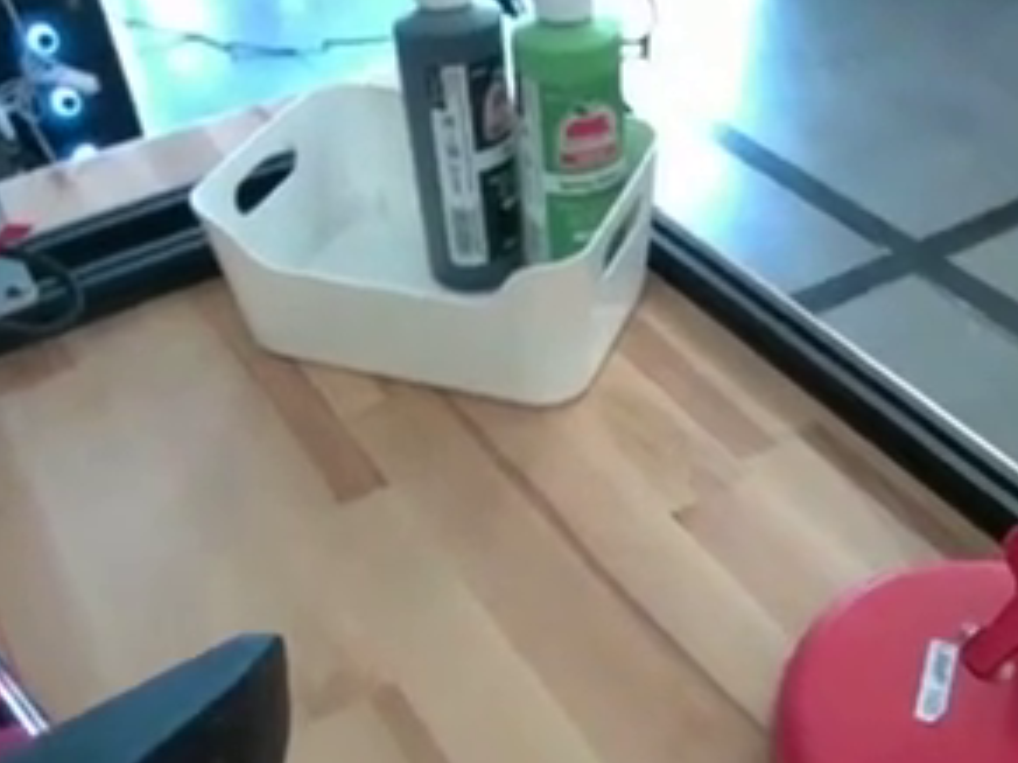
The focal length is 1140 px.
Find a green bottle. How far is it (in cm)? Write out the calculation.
Pixel: (568, 43)
Edge pixels: (522, 106), (620, 101)
Span in the image = √((620 − 522)² + (106 − 101)²) = 98 px
Physical span ≈ 4.3 cm
Distance = focal length × physical span ÷ span in the image = 1140 × 4.3 ÷ 98 = 50.0 cm
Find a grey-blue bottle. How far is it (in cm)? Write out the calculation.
Pixel: (453, 54)
Edge pixels: (411, 128), (512, 117)
Span in the image = √((512 − 411)² + (128 − 117)²) = 102 px
Physical span ≈ 4.7 cm
Distance = focal length × physical span ÷ span in the image = 1140 × 4.7 ÷ 102 = 52.5 cm
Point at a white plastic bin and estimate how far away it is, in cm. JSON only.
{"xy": [320, 243], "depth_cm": 61.1}
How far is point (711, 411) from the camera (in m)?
0.52
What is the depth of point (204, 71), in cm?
270.6
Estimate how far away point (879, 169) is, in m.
2.29
